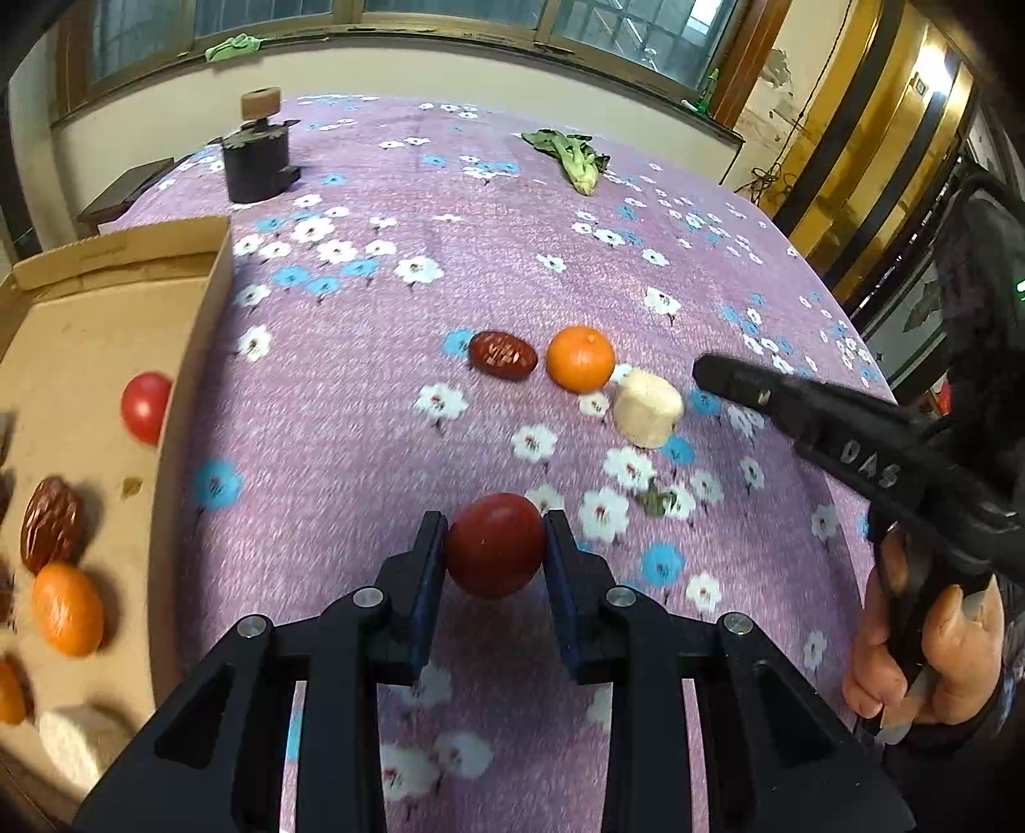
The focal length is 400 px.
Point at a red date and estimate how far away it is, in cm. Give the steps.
Pixel: (503, 356)
Edge pixels: (469, 343), (535, 367)
Size in pixels = sqrt((535 - 469)^2 + (367 - 343)^2) = 70 px
Real size ≈ 3.2 cm
Distance = focal length * real size / size in pixels = 400 * 3.2 / 70 = 18.3 cm
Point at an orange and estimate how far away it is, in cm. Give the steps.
Pixel: (580, 359)
Edge pixels: (549, 344), (611, 375)
Size in pixels = sqrt((611 - 549)^2 + (375 - 344)^2) = 69 px
Real size ≈ 3.3 cm
Distance = focal length * real size / size in pixels = 400 * 3.3 / 69 = 19.1 cm
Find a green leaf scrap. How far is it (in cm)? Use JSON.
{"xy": [654, 503], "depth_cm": 16.5}
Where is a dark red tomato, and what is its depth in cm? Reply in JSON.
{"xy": [495, 545], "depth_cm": 10.3}
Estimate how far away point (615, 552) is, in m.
0.15
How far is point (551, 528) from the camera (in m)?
0.11
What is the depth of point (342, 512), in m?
0.13
